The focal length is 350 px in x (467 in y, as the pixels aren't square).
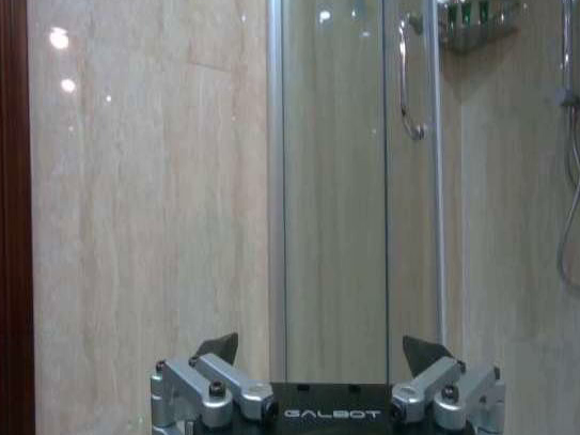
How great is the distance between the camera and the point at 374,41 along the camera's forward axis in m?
0.637

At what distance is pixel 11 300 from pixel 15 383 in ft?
0.372

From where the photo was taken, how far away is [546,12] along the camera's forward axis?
1.121 m

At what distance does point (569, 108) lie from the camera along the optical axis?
1.041 metres

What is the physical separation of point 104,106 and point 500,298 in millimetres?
1300

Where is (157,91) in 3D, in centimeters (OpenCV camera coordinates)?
(-29.5, -21.0, 79.5)

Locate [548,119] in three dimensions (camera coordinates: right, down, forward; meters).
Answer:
(0.841, -0.240, 1.109)

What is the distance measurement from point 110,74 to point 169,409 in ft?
2.384

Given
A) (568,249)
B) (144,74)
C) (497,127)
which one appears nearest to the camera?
(144,74)

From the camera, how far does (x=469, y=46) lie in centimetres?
131.2

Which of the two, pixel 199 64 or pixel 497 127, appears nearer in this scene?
pixel 199 64

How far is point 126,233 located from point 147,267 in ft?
0.231

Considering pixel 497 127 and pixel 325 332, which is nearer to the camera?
pixel 325 332

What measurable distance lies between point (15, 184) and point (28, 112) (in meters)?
0.102

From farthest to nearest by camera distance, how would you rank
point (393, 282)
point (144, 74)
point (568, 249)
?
point (568, 249), point (144, 74), point (393, 282)

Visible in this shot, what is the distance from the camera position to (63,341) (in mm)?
699

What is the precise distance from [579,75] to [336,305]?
37.26 inches

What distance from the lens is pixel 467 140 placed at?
135.1 cm

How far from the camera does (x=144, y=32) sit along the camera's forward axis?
0.785 meters

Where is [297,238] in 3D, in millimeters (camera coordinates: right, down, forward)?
(18, 40, 877)

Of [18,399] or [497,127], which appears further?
[497,127]

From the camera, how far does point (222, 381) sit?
5.83 inches

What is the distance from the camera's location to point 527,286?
3.768 feet
